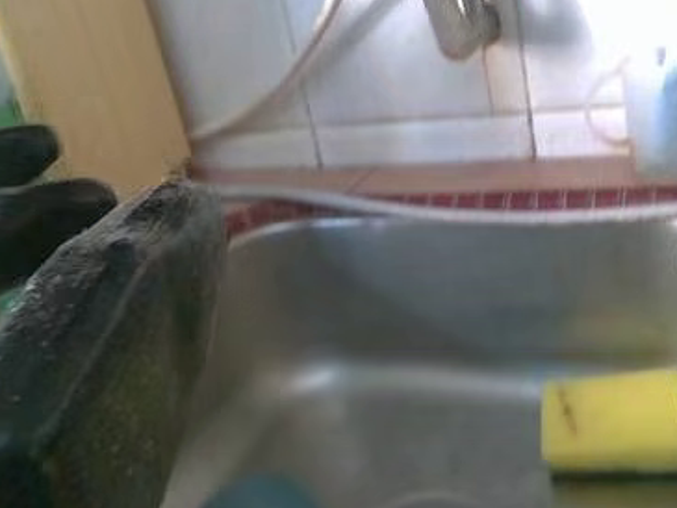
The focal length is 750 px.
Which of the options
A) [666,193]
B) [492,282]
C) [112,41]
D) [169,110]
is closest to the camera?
[666,193]

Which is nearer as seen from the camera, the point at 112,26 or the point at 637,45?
the point at 637,45

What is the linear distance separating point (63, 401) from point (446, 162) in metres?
0.55

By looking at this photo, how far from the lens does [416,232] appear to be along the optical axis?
52.9cm

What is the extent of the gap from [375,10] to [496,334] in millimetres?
261

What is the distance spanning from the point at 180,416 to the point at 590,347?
0.47 m

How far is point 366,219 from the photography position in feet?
1.80

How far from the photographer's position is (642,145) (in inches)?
18.31

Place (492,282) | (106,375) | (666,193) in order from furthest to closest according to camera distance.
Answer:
(492,282), (666,193), (106,375)

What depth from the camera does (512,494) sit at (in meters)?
0.48

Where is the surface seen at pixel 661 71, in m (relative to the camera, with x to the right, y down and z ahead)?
(0.196, -0.111, 0.432)

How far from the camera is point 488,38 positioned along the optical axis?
513mm

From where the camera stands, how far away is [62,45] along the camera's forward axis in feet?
1.74

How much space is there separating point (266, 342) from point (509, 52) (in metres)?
0.29

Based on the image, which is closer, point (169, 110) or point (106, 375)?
point (106, 375)

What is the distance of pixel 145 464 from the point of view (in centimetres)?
7.6

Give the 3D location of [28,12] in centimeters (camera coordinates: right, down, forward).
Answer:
(-20.9, -16.4, 50.7)

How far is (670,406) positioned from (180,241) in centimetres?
45.7

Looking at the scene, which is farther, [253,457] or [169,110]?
[169,110]

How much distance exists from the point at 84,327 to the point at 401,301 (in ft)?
1.65

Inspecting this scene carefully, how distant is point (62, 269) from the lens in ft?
0.24

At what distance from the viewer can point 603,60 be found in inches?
19.84

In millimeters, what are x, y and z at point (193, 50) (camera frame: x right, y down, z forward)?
(-126, -178, 648)
